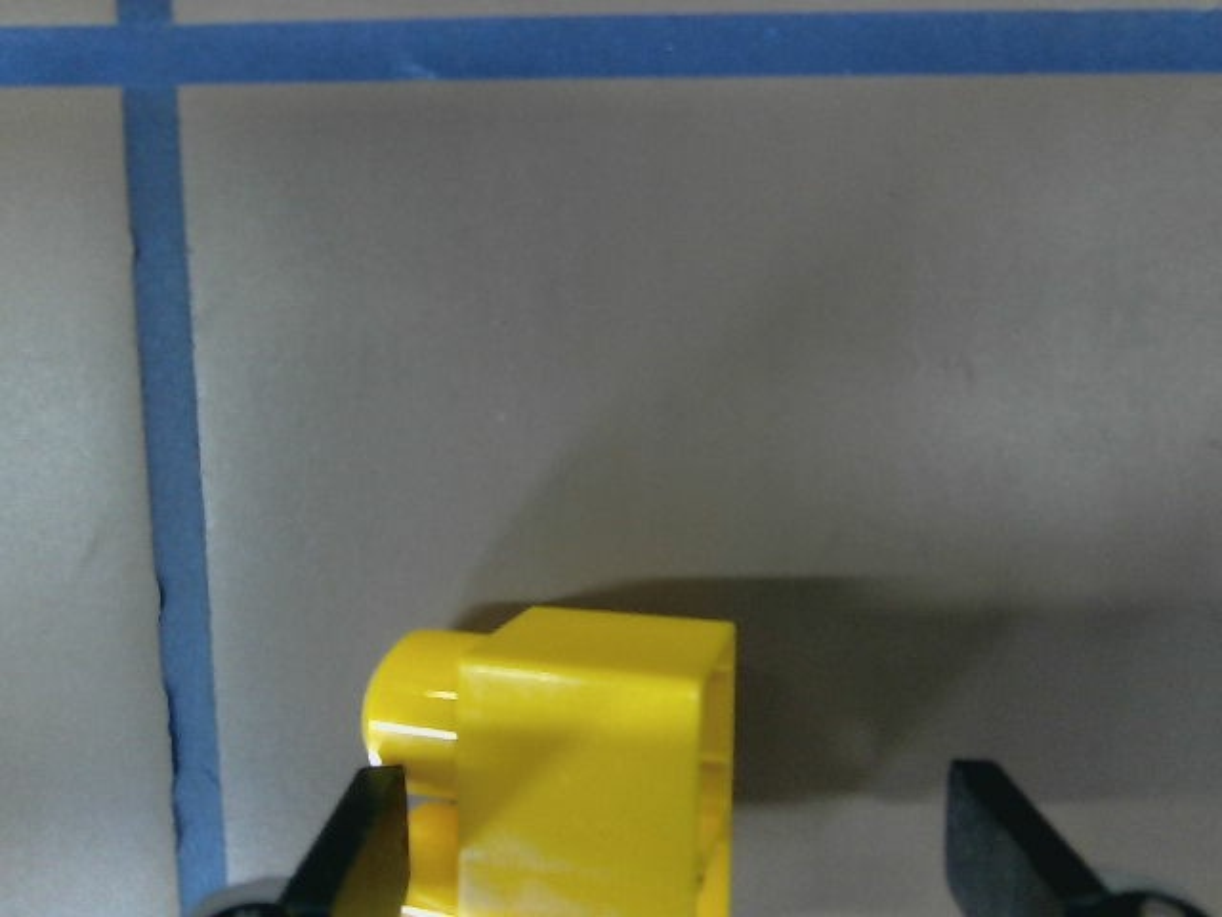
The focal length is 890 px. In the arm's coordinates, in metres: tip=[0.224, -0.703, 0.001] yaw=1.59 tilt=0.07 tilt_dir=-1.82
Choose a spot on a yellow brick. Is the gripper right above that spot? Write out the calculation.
Yellow brick: pixel (573, 767)
Going straight down, the gripper lands at: (684, 779)
Error right in the image ≈ -0.017 m
Error up in the image ≈ 0.015 m
Image right, in the arm's axes = (cos(yaw), sin(yaw)) = (cos(1.59), sin(1.59)) = (-0.019, 1.000)
Image up, in the arm's axes = (-sin(yaw), cos(yaw)) = (-1.000, -0.019)
Move = error right * image right + error up * image up = -0.017 * (-0.019, 1.000) + 0.015 * (-1.000, -0.019) = (-0.015, -0.017) m
Target = tip + move = (0.224, -0.703) + (-0.015, -0.017) = (0.209, -0.720) m
Length of the move = sqrt((-0.015)^2 + (-0.017)^2) = 0.023 m
Lined up (within 0.02 m)? 0.023 >= 0.02, so no
